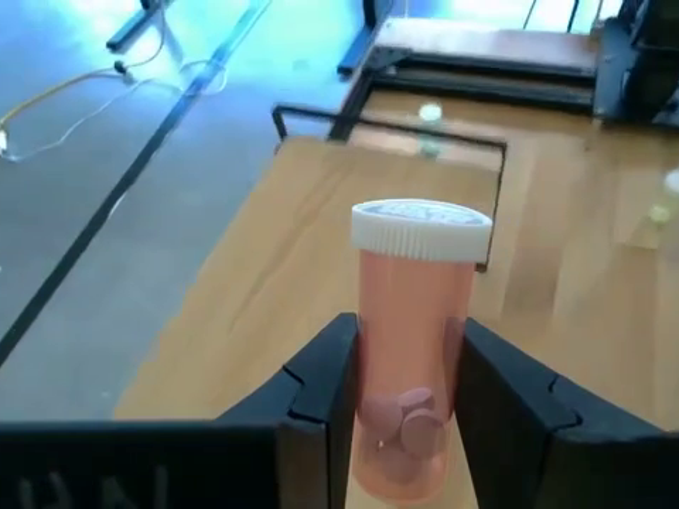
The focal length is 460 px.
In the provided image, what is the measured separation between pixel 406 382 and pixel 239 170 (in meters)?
1.69

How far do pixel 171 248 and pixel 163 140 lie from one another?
0.55 metres

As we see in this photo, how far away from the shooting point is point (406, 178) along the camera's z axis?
0.39m

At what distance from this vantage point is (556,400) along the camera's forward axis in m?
0.06

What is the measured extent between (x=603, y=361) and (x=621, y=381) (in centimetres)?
2.3

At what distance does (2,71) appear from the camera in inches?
91.18

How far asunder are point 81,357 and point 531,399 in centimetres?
160.0

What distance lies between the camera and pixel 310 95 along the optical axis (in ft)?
6.12

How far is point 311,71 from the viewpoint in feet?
6.39

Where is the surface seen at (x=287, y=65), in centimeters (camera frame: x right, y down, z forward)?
(-22.0, -81.5, 199.5)

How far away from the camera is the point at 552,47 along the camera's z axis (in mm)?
657

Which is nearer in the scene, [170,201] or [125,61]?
[170,201]

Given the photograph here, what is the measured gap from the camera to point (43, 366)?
1425mm

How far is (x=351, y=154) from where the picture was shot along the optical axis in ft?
1.35

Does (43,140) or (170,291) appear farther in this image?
(43,140)

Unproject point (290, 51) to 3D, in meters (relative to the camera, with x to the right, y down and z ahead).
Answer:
(-0.213, -0.899, 2.048)

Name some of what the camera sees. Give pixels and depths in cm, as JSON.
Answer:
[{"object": "red-pink bottle", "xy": [415, 325], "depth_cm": 9.4}]

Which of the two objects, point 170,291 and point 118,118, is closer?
point 170,291
